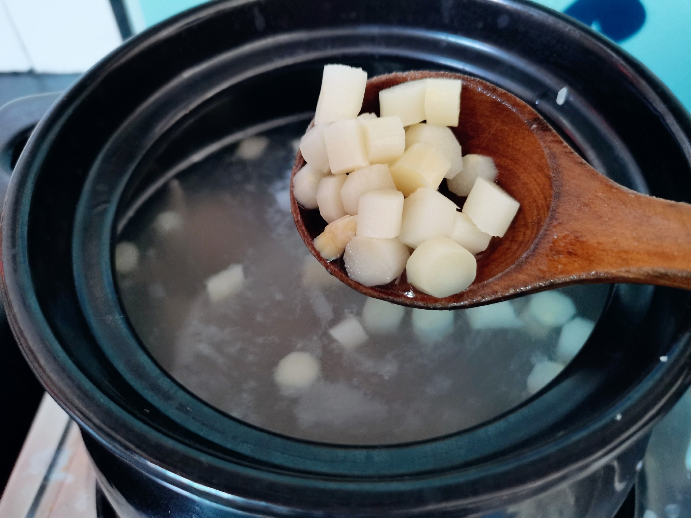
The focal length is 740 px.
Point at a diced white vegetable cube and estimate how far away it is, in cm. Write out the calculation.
Position in the image: (441, 267)
Endpoints: (406, 266), (476, 268)
Size in pixels = sqrt((476 - 406)**2 + (268 - 266)**2) = 70 px
Real size ~ 1.7 cm
Depth = focal length * real size / size in pixels = 740 * 1.7 / 70 = 18.0 cm
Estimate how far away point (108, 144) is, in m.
0.201
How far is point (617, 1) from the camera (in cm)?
23.6
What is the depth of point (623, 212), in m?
0.169
